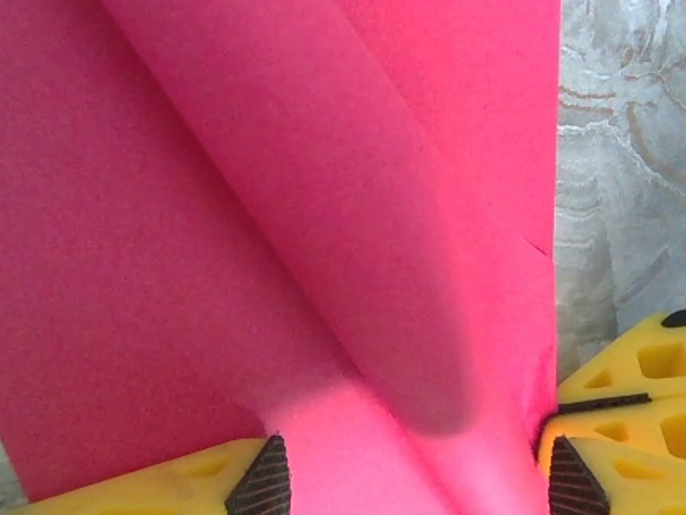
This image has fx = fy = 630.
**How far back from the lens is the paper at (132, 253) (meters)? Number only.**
0.074

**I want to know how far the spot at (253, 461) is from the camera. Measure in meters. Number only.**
0.082

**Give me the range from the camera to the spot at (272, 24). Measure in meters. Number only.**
0.073

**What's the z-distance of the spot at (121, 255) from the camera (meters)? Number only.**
0.073

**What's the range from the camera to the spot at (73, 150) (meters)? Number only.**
0.067

